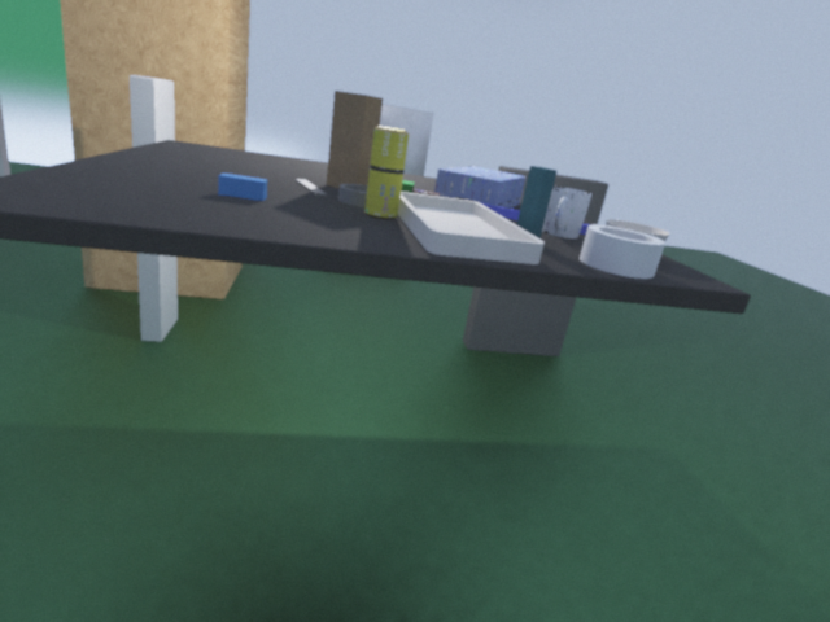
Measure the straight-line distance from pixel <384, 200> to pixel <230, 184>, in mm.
234
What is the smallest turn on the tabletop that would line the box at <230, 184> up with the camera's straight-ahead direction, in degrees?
84
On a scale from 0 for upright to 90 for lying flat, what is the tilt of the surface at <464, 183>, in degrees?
0
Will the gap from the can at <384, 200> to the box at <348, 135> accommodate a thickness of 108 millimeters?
yes
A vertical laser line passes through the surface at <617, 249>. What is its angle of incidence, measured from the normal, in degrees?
90
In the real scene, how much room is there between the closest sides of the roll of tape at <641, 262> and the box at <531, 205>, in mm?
73
